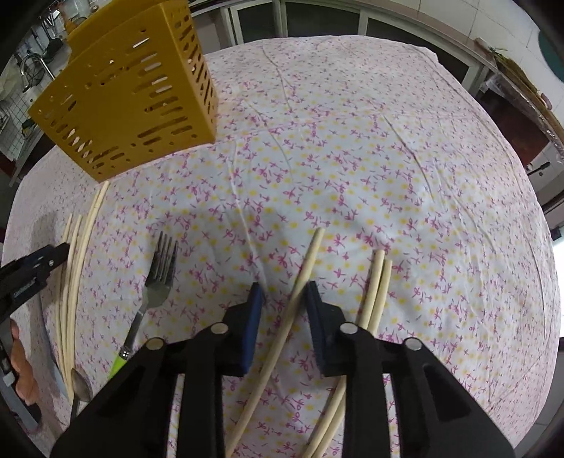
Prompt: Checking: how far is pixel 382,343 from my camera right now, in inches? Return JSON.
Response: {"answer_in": 2.8}

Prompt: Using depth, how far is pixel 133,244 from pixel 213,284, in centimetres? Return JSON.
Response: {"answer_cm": 8.0}

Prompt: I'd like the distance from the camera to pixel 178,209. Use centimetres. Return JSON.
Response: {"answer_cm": 15.0}

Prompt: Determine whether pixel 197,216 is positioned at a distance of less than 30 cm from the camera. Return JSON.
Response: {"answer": true}

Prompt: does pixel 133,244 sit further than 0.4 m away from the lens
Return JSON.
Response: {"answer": false}

